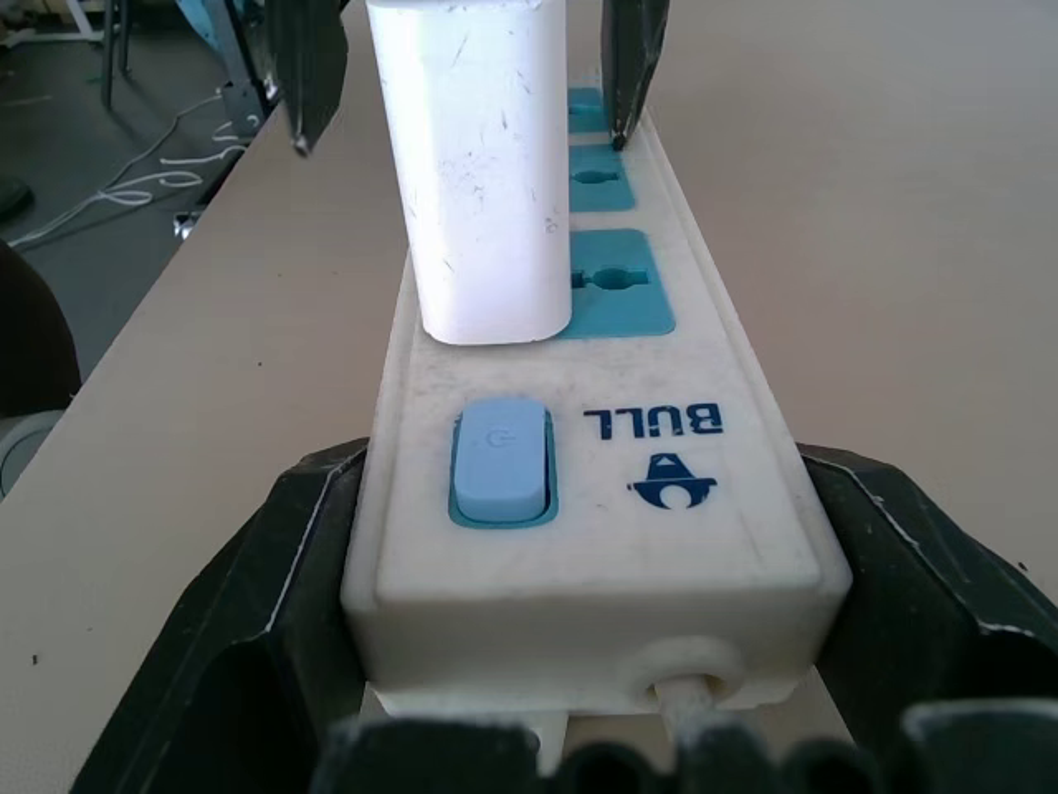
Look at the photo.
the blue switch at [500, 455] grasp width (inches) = 0.4
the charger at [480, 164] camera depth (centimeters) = 8.0
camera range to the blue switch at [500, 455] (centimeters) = 7.6
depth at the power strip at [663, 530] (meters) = 0.072
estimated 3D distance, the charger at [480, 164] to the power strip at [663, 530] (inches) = 1.9
